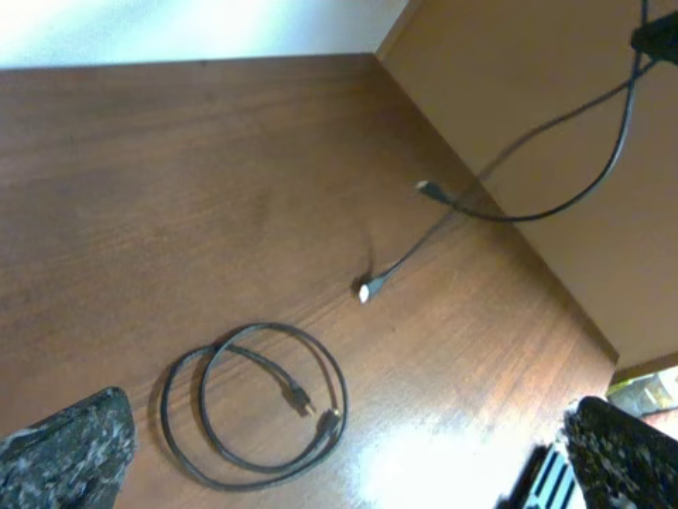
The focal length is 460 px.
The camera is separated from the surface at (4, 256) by 42.0 cm.
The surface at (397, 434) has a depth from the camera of 52.2 cm.
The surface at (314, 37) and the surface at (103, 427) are 84.6 cm apart.
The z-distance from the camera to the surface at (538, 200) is 86.6 cm.
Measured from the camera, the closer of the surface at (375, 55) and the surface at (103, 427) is the surface at (103, 427).
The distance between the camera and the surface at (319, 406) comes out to 49.2 cm.
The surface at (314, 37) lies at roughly 82.1 cm from the camera.
